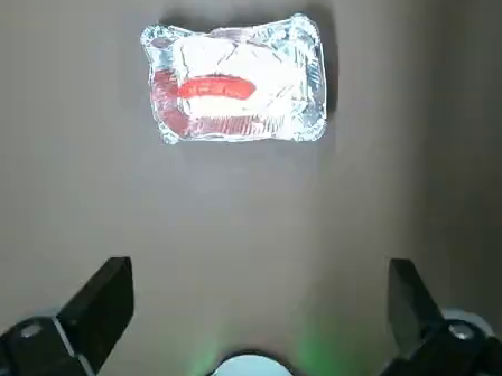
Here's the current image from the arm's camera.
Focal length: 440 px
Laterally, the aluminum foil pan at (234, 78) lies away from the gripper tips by 0.067 m left.
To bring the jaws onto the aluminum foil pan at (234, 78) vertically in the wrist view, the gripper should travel 0.058 m up.
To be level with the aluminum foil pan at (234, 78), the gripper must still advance 0.426 m.
